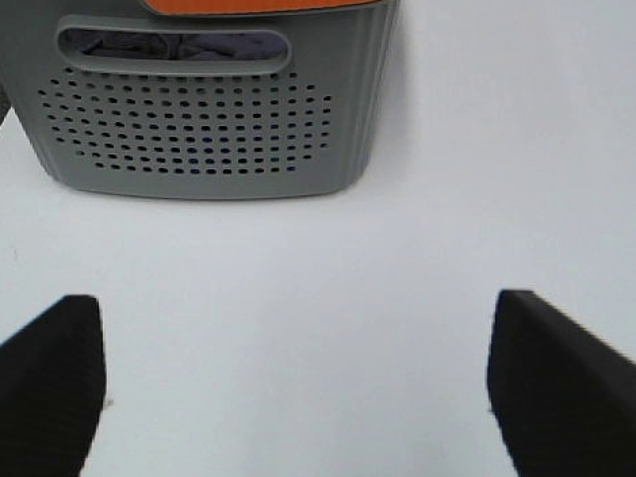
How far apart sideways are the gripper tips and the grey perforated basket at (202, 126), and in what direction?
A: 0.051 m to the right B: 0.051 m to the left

B

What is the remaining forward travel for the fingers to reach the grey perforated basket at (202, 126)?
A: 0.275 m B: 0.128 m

A

